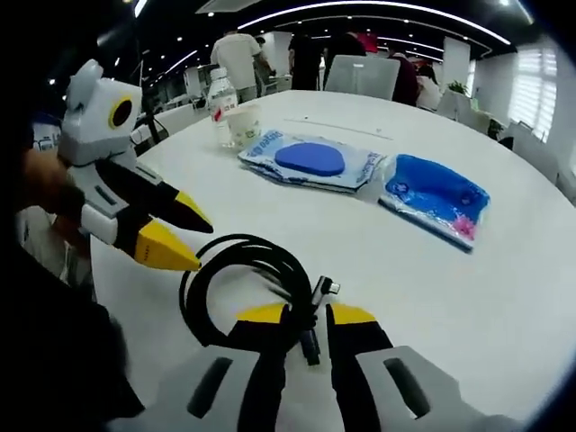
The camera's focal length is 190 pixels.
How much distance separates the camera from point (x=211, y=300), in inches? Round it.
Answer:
Approximately 6 in.
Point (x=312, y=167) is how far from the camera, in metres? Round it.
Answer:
Approximately 0.28 m.
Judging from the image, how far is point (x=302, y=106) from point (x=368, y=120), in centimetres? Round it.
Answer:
Approximately 31 cm.
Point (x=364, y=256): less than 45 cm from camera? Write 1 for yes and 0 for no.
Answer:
1
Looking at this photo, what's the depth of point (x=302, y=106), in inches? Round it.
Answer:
Approximately 27 in.
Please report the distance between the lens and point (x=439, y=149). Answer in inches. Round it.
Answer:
Approximately 14 in.
